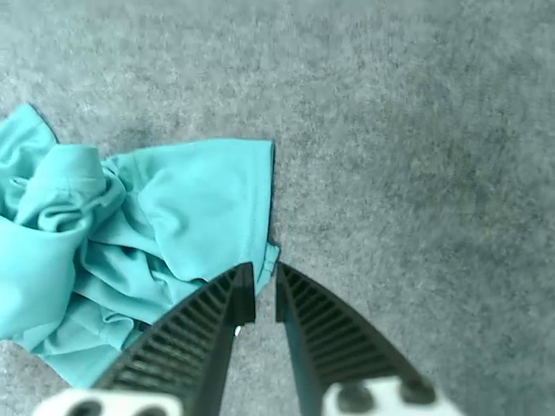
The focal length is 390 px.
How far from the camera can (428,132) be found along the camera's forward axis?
0.268 meters

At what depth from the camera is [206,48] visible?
283 millimetres

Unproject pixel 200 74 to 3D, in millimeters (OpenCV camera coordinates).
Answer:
(-54, -97, 283)

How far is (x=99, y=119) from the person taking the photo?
0.288 meters

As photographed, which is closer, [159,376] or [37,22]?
[159,376]

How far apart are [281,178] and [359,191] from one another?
0.055 m

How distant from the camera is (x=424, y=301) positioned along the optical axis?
0.267m

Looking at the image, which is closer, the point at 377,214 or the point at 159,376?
the point at 159,376

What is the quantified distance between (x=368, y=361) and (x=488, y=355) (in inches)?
8.75

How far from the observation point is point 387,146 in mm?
270

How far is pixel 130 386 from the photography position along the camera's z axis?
0.079 m

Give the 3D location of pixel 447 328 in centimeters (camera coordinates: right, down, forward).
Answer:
(11.6, 8.1, 26.6)

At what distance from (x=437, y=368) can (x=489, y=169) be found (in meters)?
0.139

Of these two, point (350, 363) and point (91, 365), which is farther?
point (91, 365)

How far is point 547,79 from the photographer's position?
0.862 feet

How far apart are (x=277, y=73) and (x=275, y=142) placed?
0.049m

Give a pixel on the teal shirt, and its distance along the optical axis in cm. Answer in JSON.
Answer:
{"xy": [174, 217], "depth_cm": 26.0}

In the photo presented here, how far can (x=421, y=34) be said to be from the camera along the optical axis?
27.0 cm
